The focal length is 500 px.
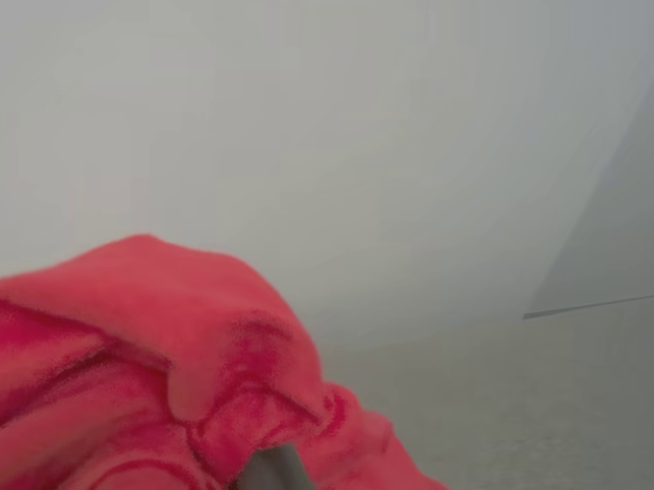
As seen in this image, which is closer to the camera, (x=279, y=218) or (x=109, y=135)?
(x=109, y=135)

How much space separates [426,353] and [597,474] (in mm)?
166

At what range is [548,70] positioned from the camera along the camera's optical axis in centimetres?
55.0

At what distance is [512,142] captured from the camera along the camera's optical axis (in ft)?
1.944

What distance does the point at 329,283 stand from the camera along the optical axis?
25.09 inches

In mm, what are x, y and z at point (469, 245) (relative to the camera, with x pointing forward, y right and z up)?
(675, 171, -2)

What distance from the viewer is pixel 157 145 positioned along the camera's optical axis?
1.462 ft

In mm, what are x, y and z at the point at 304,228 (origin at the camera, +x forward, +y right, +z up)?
(570, -26, 18)

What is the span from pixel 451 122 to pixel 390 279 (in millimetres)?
209

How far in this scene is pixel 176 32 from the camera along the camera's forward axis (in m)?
0.393

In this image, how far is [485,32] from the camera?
1.633ft

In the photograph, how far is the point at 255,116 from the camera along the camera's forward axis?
466 millimetres

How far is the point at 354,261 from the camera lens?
629mm

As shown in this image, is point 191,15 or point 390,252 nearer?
point 191,15

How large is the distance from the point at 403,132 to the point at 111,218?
30.5 cm

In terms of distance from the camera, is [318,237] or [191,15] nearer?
[191,15]

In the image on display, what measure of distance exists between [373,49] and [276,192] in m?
0.161
